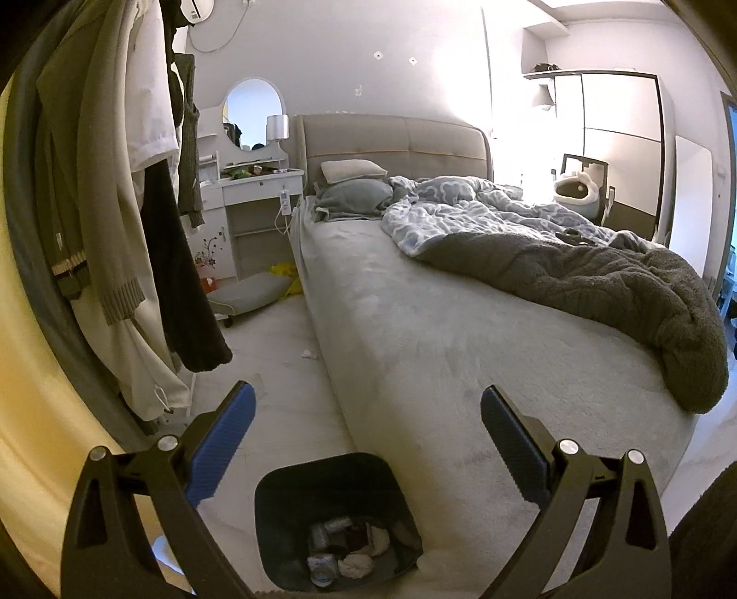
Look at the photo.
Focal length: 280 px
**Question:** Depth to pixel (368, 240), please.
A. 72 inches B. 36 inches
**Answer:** B

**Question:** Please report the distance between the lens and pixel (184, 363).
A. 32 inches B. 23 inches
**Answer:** B

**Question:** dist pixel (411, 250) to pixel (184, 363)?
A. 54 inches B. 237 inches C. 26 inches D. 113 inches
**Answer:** C

